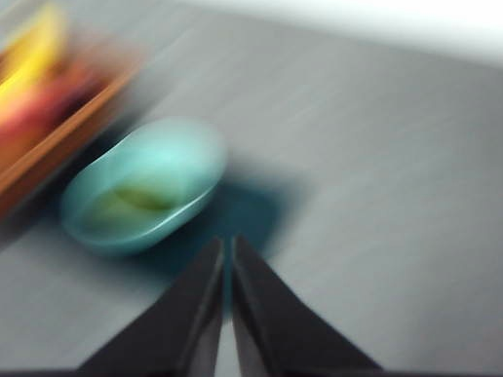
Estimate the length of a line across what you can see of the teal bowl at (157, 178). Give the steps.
True size: about 20.7 cm
Edge pixels: (77, 239), (216, 134)
Apparent size = sqrt((216 - 77)^2 + (239 - 134)^2) = 174 px
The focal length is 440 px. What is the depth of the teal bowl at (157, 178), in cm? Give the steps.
Depth = focal length * true size / apparent size = 440 * 20.7 / 174 = 52.3 cm
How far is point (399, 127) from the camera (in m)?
0.55
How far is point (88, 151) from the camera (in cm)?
55.0
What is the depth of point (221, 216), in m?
0.47
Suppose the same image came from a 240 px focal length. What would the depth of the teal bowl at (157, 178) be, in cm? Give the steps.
Depth = focal length * true size / apparent size = 240 * 20.7 / 174 = 28.6 cm
